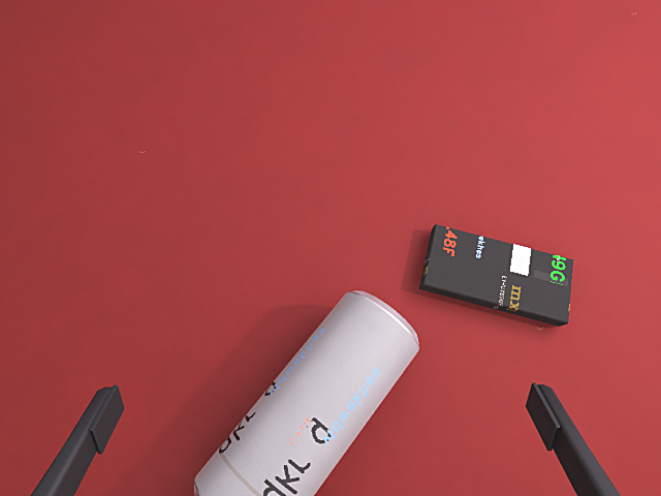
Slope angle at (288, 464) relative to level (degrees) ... 14
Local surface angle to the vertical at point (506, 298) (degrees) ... 90
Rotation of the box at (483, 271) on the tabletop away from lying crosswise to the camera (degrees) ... 15
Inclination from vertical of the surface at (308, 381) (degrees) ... 66
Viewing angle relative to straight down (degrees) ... 20
